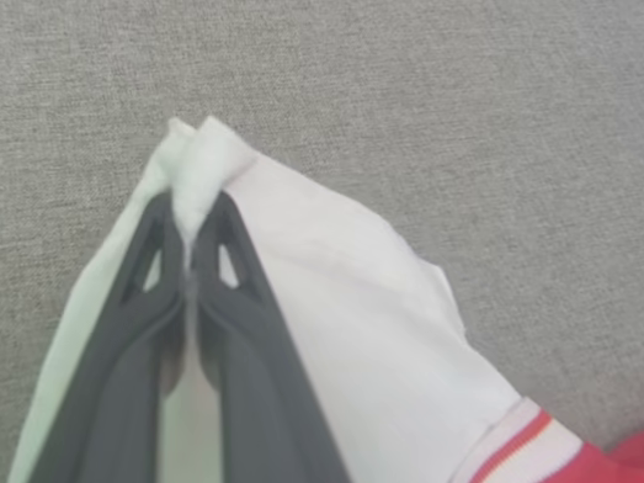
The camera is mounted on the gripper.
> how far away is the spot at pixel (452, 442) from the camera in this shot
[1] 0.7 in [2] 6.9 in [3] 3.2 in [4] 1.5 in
2
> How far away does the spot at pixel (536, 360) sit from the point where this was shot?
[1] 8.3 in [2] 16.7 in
1
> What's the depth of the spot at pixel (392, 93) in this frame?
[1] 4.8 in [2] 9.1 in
2
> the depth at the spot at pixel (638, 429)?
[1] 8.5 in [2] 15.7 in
1
